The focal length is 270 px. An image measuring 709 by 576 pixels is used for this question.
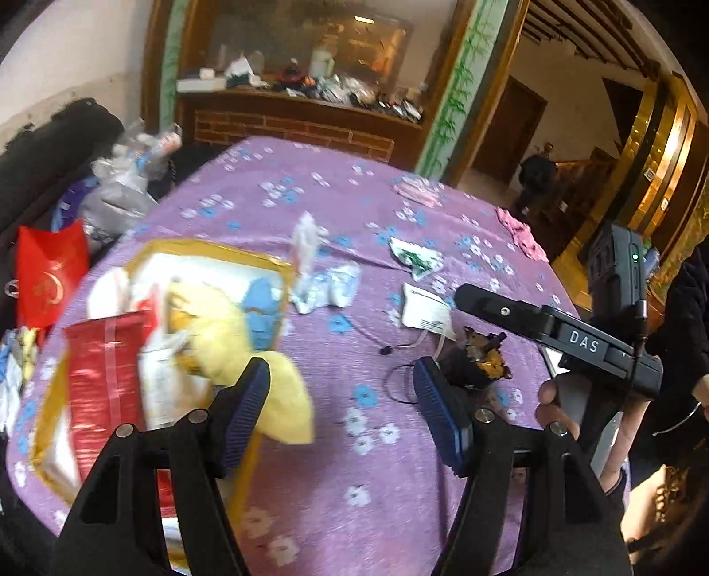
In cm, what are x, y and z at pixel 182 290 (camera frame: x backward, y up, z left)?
(-21.5, 0.1, 14.2)

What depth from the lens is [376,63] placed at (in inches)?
36.08

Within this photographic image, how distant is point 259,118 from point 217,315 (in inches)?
44.27

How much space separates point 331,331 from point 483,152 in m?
4.358

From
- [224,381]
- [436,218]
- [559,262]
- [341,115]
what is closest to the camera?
[224,381]

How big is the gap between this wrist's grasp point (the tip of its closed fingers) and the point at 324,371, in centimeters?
12.0

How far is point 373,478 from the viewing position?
18.3 cm

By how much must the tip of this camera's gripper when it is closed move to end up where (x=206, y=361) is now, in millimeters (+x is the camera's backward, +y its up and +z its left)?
(-36, -13, 92)

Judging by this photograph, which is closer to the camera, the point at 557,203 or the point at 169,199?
the point at 169,199

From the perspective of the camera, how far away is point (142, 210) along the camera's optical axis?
700 mm

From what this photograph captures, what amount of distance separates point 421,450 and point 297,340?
157 mm

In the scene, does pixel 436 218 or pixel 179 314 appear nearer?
pixel 179 314

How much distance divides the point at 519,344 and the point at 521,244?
36.7 centimetres

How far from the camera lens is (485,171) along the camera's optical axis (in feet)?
11.747

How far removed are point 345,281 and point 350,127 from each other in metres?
0.988

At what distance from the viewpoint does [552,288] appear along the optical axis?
488 mm

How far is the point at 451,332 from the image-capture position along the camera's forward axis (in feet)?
1.013

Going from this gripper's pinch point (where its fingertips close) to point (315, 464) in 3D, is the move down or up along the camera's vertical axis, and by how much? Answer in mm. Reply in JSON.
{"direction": "down", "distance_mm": 100}

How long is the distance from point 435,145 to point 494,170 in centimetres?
328.2

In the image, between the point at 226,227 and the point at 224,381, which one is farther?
the point at 226,227

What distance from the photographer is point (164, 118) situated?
1.031 m

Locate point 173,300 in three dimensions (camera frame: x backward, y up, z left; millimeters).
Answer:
(-211, -8, 149)

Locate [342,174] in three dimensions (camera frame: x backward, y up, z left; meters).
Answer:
(-0.556, 0.254, -0.001)

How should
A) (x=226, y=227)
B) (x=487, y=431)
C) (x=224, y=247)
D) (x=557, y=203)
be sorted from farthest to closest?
(x=557, y=203)
(x=226, y=227)
(x=224, y=247)
(x=487, y=431)

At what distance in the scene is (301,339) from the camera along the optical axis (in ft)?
0.858

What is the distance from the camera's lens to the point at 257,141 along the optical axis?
0.602 m

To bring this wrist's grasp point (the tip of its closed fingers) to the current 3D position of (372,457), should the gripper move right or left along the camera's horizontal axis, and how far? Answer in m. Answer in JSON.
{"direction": "right", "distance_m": 0.026}
